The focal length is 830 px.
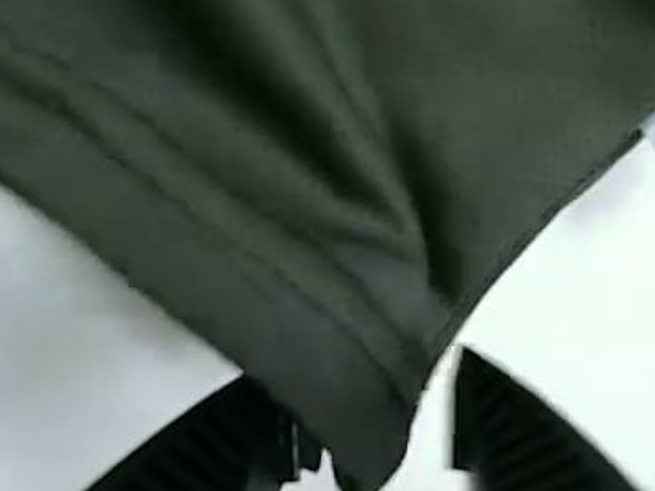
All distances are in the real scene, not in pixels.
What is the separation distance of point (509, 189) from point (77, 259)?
75mm

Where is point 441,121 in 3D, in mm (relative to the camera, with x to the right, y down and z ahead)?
(18, -20, 131)

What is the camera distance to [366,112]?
0.13 meters

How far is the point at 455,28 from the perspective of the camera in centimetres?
12.6

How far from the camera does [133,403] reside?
0.16 metres

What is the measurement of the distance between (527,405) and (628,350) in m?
0.06

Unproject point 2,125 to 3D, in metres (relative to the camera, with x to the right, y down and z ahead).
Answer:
(-0.050, -0.018, 0.130)

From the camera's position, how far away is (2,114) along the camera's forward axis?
0.13m

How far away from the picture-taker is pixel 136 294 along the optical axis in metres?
0.15

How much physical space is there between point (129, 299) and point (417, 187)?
57 millimetres

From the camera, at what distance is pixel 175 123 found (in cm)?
13.1

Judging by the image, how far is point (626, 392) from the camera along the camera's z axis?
168 millimetres

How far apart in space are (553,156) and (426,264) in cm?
2.8

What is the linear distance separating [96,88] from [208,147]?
0.062ft

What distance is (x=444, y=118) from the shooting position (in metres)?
0.13

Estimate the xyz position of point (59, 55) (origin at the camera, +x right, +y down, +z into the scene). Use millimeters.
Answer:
(-40, -29, 127)

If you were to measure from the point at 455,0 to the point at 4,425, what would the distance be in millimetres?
116

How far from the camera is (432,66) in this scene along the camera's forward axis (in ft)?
0.42
